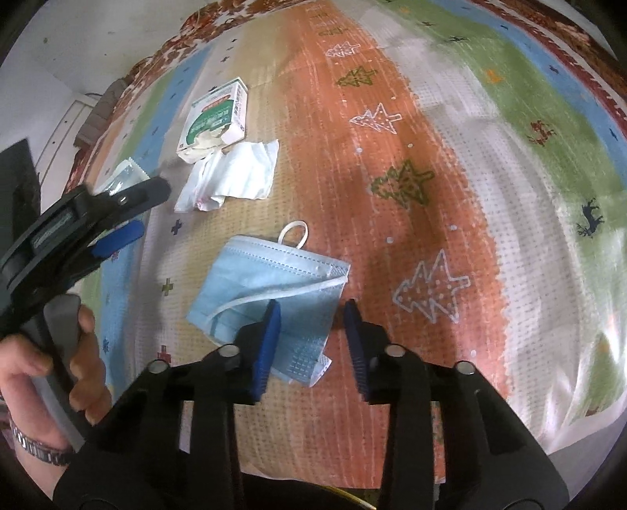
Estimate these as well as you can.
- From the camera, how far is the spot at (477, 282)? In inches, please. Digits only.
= 4.1
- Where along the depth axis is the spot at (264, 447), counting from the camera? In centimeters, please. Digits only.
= 11.0
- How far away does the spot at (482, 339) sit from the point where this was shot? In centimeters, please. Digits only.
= 9.5
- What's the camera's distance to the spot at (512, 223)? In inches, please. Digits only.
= 4.2
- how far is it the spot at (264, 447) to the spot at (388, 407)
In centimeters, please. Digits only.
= 8.2
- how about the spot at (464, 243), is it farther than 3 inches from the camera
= yep
